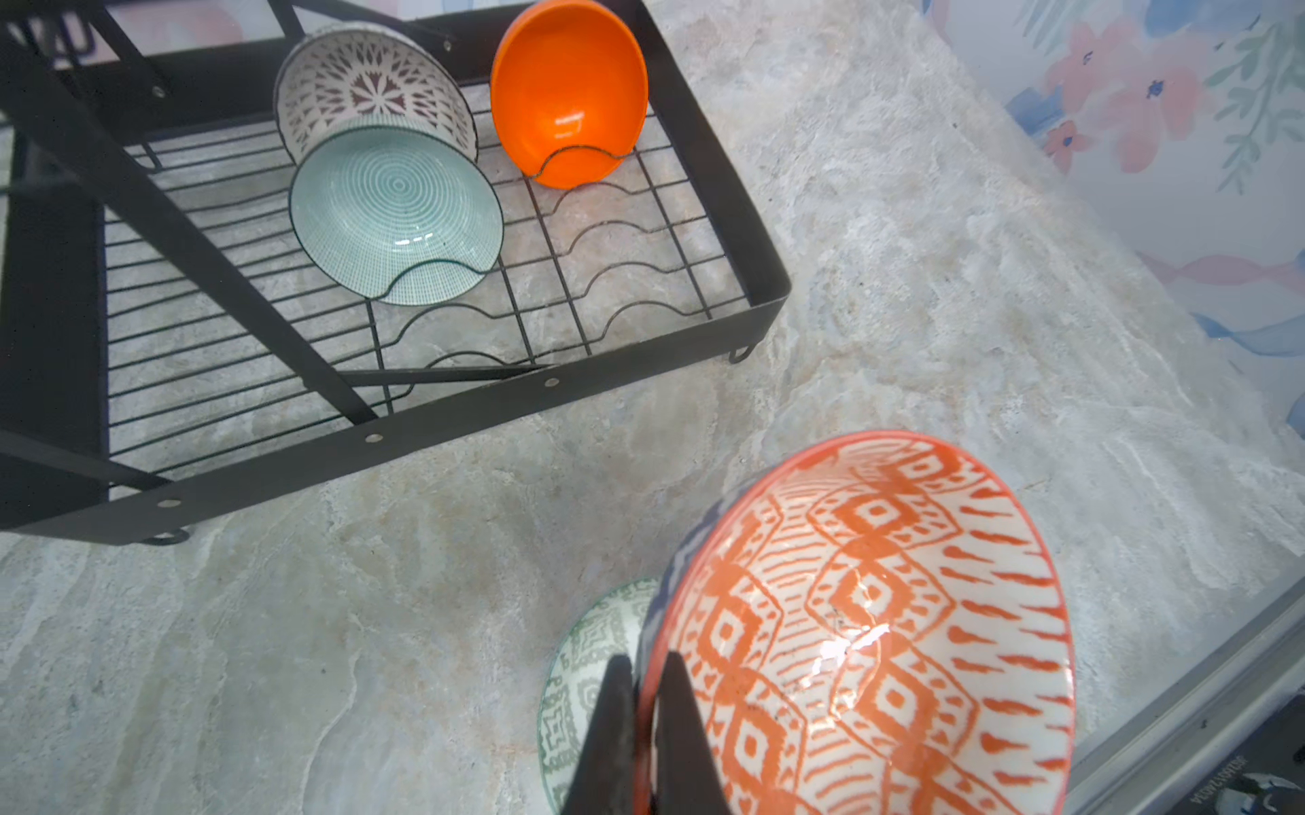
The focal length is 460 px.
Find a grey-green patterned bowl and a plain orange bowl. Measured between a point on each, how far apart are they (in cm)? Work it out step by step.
Grey-green patterned bowl: pixel (396, 213), depth ~ 29.7 cm
Plain orange bowl: pixel (568, 80), depth ~ 32.6 cm
Offset in the image plane ~ 14.7 cm
Depth offset = 32.6 - 29.7 = 2.9 cm
Straight-line distance = sqrt(offset in the image plane**2 + depth offset**2) = sqrt(14.7**2 + 2.9**2) = 15.0 cm
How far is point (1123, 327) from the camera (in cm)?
38.6
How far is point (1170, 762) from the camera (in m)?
0.277
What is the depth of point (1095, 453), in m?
0.343
